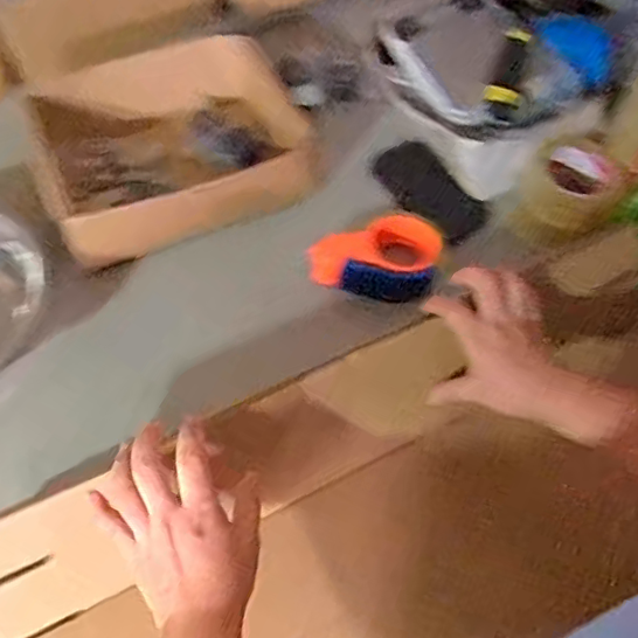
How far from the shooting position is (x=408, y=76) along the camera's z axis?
0.91 m

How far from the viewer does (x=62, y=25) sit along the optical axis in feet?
3.60

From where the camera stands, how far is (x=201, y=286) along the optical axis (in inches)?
30.69

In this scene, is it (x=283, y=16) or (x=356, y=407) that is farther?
(x=283, y=16)

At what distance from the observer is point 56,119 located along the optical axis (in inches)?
32.87

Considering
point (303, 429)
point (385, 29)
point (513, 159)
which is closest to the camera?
point (303, 429)

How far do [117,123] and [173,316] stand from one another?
0.27 m

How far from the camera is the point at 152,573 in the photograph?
45.9cm

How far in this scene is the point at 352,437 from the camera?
60.7 centimetres

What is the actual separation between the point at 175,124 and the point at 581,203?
518mm

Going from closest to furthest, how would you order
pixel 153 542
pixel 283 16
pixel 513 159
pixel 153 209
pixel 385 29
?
pixel 153 542 → pixel 153 209 → pixel 513 159 → pixel 385 29 → pixel 283 16

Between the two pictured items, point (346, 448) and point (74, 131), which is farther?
point (74, 131)

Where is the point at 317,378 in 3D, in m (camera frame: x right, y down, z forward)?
(-0.002, 0.051, 0.581)

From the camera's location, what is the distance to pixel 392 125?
33.28 inches

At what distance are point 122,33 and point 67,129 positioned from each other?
331 mm

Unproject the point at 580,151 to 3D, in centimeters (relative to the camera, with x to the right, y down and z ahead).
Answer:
(31.6, -20.3, 81.5)

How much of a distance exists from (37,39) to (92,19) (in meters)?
0.12

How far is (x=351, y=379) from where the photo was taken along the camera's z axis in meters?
0.59

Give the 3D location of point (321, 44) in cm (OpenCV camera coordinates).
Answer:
(0.4, -42.1, 103.3)

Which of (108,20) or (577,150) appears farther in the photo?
(108,20)

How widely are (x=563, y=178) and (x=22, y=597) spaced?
716 mm

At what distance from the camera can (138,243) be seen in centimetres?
74.7

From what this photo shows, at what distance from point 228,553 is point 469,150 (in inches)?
22.32
